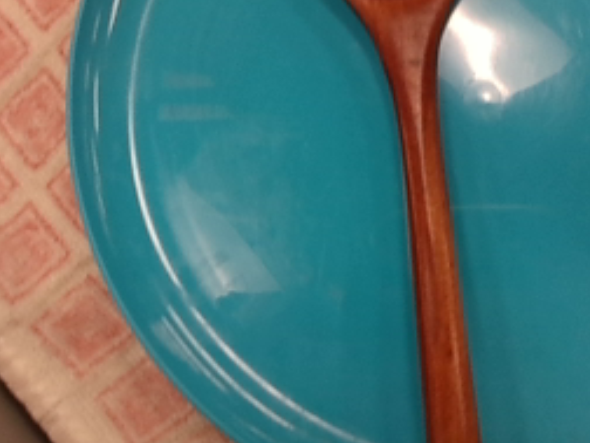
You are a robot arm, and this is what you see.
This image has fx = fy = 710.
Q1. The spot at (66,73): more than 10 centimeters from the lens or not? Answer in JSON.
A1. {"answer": true}

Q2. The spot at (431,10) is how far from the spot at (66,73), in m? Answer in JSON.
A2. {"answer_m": 0.08}

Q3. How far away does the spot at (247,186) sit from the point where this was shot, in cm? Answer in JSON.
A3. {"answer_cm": 16}

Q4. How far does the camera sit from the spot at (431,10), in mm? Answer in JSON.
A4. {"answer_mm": 148}

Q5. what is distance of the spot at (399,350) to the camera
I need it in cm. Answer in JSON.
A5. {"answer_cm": 15}

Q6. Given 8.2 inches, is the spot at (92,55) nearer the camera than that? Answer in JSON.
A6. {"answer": true}

